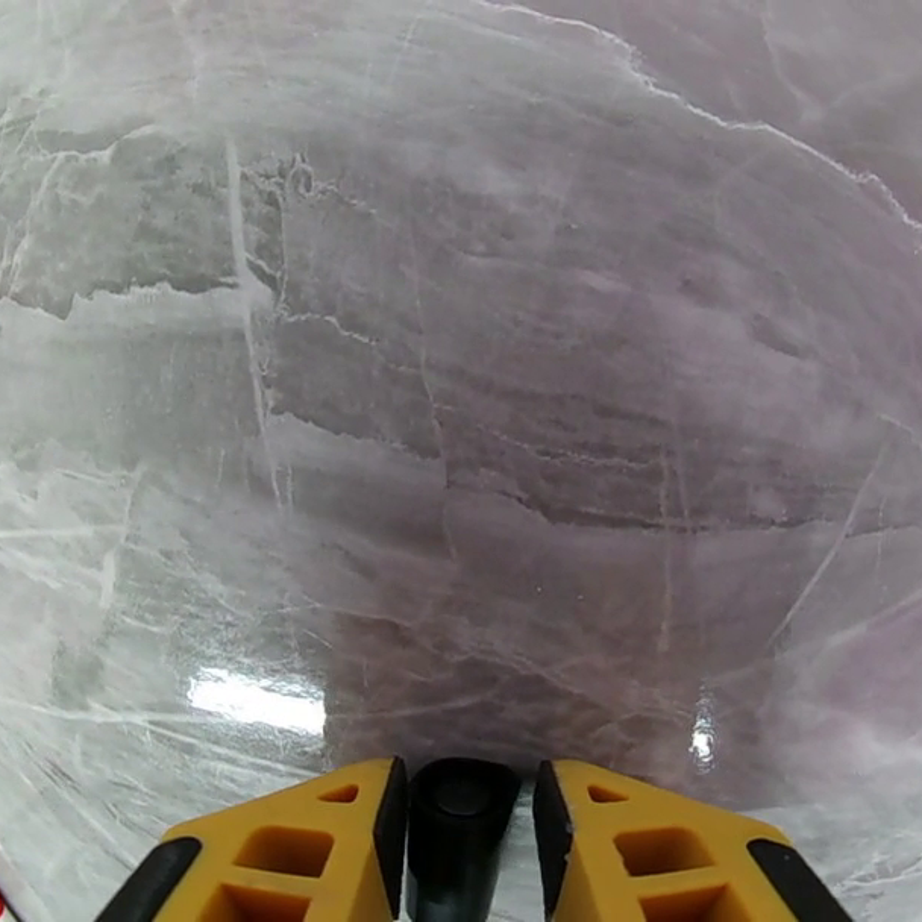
[request] Give the horizontal offset in the image from the fingertips to the black cap.
[reply] Left 0.3 centimeters.
[request] Depth estimate for the black cap, please.
[reply] Approx. 8.2 centimeters.
